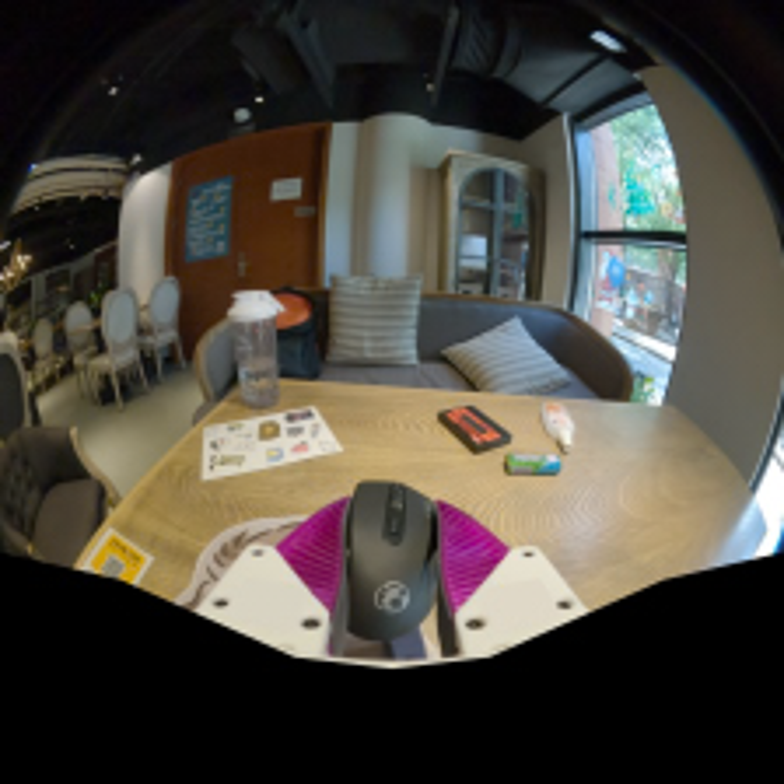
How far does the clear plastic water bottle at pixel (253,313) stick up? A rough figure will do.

~8 in

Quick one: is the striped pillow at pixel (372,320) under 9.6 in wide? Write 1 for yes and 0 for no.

0

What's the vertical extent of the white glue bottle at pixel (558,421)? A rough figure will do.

~1 in

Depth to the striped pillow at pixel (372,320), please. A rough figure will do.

~55 in

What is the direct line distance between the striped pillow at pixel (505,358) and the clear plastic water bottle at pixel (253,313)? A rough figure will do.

~42 in

